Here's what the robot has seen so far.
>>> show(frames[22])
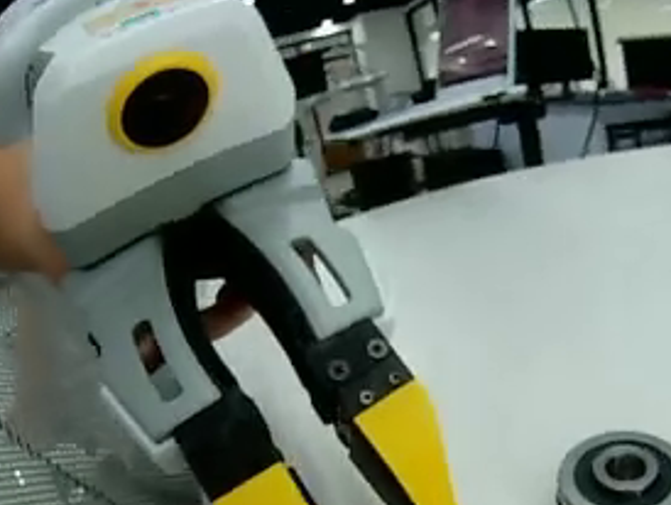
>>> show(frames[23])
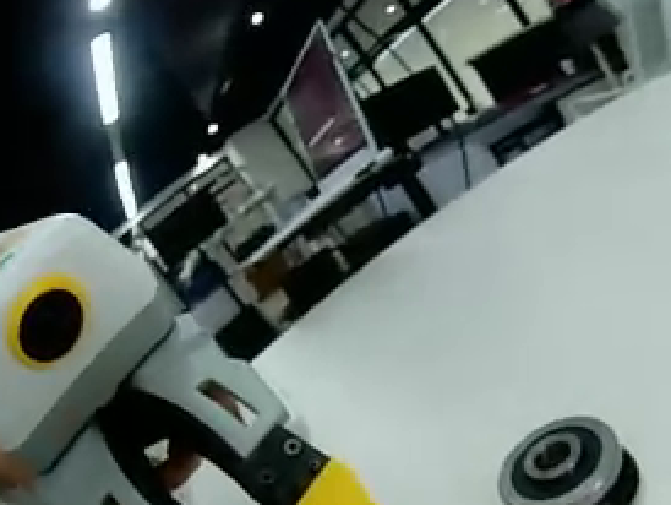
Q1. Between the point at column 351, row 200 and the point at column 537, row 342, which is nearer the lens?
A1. point at column 537, row 342

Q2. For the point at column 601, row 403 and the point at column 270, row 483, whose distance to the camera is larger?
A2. point at column 601, row 403

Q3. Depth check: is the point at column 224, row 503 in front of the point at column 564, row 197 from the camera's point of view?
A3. Yes

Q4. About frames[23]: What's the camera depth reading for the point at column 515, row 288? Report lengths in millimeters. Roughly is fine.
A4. 325

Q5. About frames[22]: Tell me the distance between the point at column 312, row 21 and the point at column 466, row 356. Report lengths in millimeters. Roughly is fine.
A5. 4847

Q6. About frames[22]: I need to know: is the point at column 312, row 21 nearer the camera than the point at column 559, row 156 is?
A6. No

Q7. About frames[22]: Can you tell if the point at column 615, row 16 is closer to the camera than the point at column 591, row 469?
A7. No

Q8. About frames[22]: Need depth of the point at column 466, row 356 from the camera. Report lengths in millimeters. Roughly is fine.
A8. 246

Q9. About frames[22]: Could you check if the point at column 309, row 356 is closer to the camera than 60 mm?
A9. No

